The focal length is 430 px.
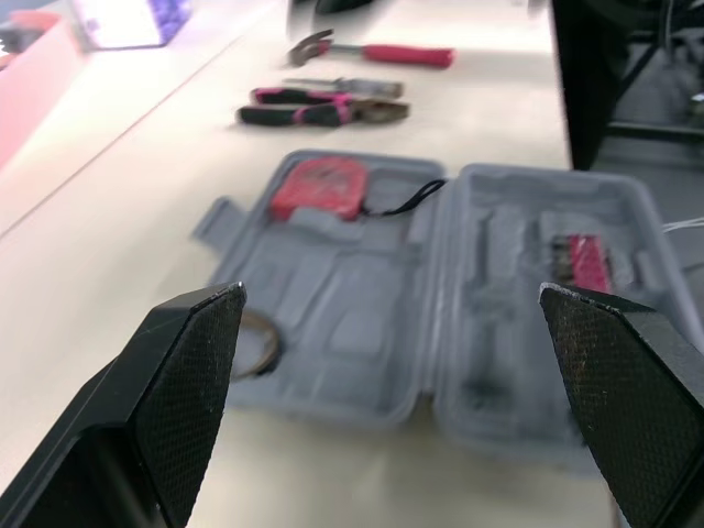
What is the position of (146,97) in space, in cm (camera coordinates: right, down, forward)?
(-21.8, -17.5, 45.7)

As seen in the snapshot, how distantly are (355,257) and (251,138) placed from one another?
0.607 ft

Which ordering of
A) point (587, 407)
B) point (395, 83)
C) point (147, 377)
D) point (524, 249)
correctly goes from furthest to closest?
point (395, 83) → point (524, 249) → point (587, 407) → point (147, 377)

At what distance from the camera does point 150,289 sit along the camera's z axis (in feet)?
0.860

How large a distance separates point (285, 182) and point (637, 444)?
270 mm

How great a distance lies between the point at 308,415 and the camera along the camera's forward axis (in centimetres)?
19.3

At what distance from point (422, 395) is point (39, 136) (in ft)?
1.431

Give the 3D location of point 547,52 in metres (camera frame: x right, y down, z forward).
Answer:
(0.221, -0.239, 0.488)

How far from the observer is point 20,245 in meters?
0.302

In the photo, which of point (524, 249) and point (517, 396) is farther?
point (524, 249)

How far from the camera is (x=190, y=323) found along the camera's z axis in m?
0.073

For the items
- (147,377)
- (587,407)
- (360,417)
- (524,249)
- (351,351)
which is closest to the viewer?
(147,377)

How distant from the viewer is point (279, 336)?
0.742 ft

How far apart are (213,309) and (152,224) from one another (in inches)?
10.02

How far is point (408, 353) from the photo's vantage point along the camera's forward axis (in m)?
0.214

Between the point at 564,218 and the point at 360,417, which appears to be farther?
the point at 564,218

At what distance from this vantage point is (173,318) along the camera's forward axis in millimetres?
74

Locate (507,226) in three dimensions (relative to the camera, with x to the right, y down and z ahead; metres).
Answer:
(0.096, -0.023, 0.270)

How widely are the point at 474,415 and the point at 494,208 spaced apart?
0.476 ft

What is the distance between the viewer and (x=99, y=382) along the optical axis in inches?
2.43

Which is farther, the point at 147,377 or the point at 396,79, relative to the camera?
the point at 396,79

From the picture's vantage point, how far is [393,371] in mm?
209

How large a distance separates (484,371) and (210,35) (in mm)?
574
